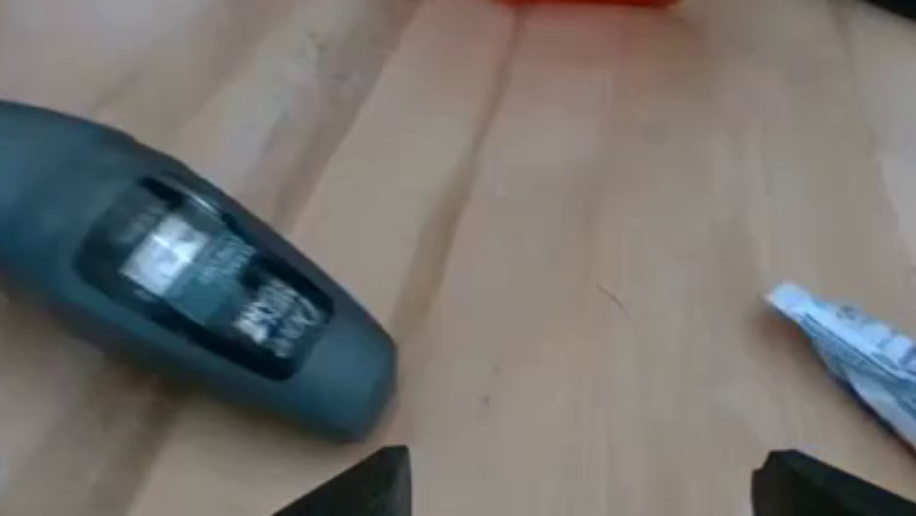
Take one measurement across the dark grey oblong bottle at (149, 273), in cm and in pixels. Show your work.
Real span ~ 4.3 cm
Edges: (111, 347), (199, 178)
Span in pixels = sqrt((199 - 111)**2 + (347 - 178)**2) = 191 px
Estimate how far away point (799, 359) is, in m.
0.246
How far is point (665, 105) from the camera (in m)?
0.329
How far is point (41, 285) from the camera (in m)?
0.147
